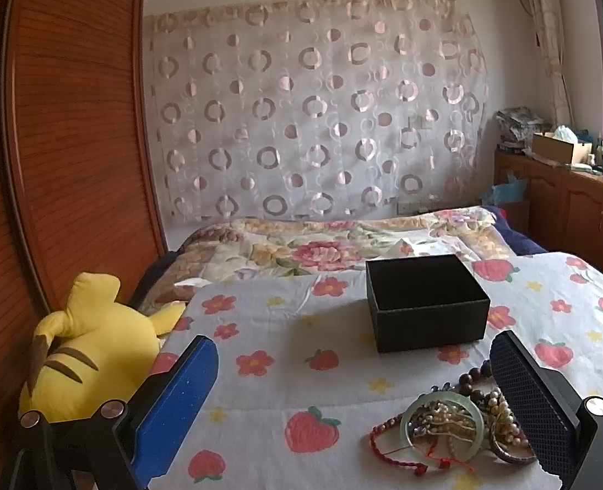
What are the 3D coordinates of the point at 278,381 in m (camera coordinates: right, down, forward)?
(-0.027, 0.141, 0.334)

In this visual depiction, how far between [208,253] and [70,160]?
25.52 inches

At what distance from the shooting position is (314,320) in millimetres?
431

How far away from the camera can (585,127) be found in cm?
149.1

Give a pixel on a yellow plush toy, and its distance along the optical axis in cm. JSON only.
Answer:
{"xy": [91, 351], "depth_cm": 54.3}

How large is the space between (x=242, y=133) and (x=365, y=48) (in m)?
0.962

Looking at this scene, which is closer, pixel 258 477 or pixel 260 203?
pixel 258 477

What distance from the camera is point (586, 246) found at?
1257 millimetres

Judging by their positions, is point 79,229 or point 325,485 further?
point 79,229

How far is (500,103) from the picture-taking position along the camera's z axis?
1947 millimetres

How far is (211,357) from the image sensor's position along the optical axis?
0.368ft

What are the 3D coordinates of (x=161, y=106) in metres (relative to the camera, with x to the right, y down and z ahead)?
(-0.972, -0.913, 2.015)

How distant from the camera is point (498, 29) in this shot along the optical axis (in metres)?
1.746

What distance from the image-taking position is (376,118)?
6.703 ft

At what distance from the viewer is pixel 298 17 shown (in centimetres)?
181.0

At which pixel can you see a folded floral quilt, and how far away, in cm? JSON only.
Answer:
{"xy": [332, 246], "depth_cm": 134.4}

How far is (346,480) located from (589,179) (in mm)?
1742

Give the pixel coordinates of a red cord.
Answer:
(400, 450)

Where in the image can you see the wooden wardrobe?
[25, 141]

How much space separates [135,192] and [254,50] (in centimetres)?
128.8

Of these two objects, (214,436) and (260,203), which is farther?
(260,203)
